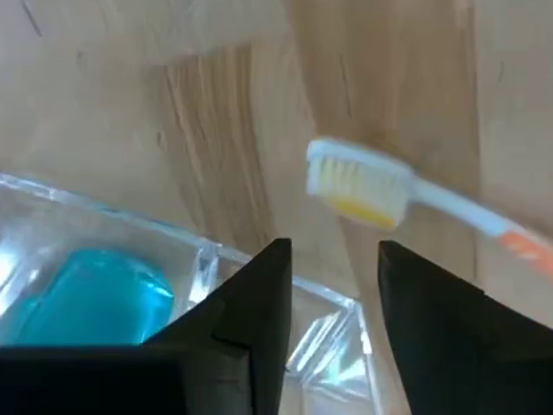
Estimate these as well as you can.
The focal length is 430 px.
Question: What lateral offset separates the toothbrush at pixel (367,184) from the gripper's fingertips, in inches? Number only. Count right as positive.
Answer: 0.4

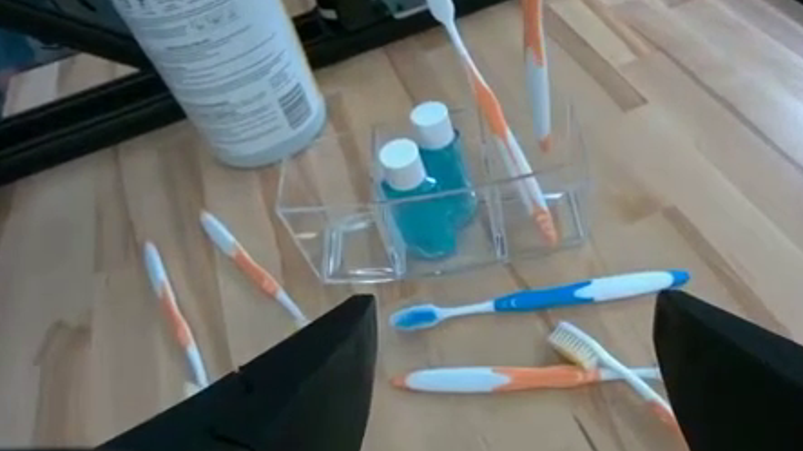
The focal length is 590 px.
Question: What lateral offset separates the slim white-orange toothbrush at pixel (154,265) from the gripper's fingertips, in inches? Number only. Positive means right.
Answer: -9.5

